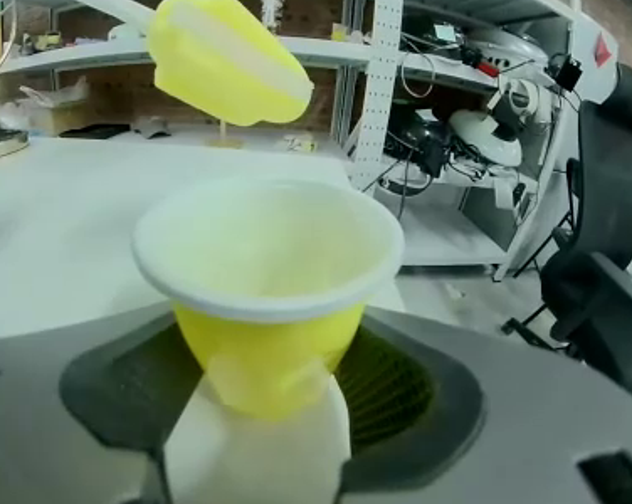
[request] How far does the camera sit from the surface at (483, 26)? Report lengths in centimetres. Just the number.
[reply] 108.5
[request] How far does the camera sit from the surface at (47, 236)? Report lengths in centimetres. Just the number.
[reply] 14.4
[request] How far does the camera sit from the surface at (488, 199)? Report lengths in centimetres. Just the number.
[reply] 156.2
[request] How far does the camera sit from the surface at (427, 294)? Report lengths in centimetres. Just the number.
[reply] 136.4
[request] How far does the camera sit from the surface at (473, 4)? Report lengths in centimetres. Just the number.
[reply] 86.9
